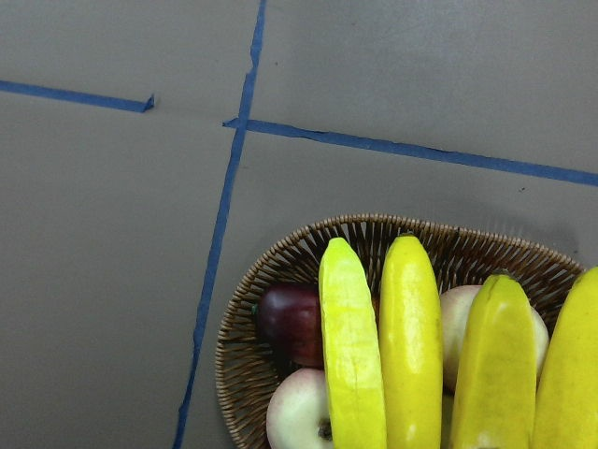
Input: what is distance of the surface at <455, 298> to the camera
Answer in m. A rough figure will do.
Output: The distance from the camera to the surface at <455, 298> is 0.30 meters.
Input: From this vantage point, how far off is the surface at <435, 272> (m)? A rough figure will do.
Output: The surface at <435, 272> has a depth from the camera of 0.35 meters.
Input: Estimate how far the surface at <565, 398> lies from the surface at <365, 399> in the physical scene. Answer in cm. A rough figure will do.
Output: The distance from the surface at <365, 399> to the surface at <565, 398> is 11 centimeters.
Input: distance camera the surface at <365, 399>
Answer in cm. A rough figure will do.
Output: In camera coordinates, the surface at <365, 399> has a depth of 25 centimeters.
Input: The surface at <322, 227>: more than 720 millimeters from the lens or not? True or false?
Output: False
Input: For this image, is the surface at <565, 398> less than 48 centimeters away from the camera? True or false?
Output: True
